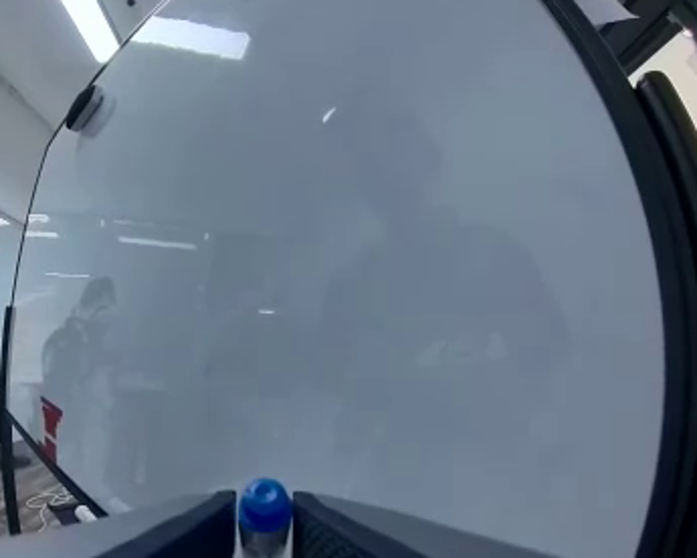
Taking depth into account, what's the distance between the whiteboard located at (423, 235) and the spot at (1, 292)?
[A] 237.9 inches
[B] 81.0 inches
[C] 138.8 inches
[D] 47.2 inches
[C]
Seen from the camera, which is farther off, the spot at (106, 496) or the whiteboard located at (423, 235)?
[A] the whiteboard located at (423, 235)
[B] the spot at (106, 496)
[B]
I'd like the distance from the camera to the spot at (304, 253).
[A] 7.2 inches
[B] 0.9 inches
[C] 3.6 inches
[D] 1.8 inches
[A]
The spot at (106, 391) is it farther from camera than the spot at (455, 470)?
[A] Yes
[B] No
[A]
In this picture, how far from the camera is the spot at (75, 391)?
[A] 5.3 inches
[B] 22.0 inches
[C] 2.6 inches
[D] 10.8 inches
[D]
Checking: how far is the spot at (295, 443) from my camera right now?
[A] 6.1 inches
[B] 1.8 inches
[C] 3.3 inches
[D] 11.1 inches
[A]
